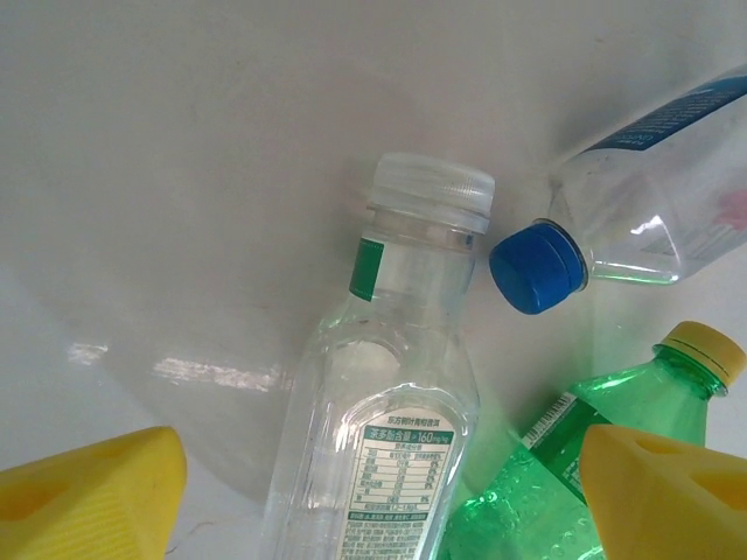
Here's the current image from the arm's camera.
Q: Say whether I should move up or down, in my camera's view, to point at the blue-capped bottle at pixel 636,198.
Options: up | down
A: up
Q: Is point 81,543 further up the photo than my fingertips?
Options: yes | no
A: no
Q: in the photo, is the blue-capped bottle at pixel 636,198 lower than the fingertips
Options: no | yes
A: no
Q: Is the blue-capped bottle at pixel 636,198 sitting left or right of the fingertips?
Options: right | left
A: right
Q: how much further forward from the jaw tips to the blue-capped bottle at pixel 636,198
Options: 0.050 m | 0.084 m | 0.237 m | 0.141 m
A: 0.084 m
